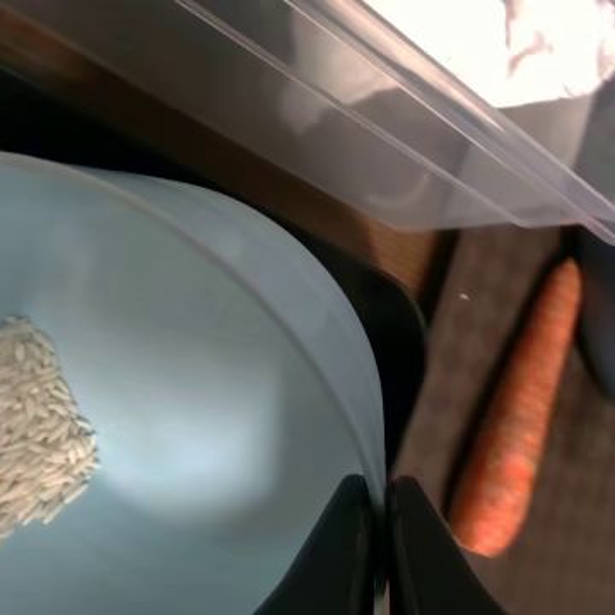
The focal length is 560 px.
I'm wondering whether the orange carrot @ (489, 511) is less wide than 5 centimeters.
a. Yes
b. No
a.
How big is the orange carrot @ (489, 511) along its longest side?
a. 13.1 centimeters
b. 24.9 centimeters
a.
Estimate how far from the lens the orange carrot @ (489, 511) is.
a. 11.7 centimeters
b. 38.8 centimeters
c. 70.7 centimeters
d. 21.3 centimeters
d.
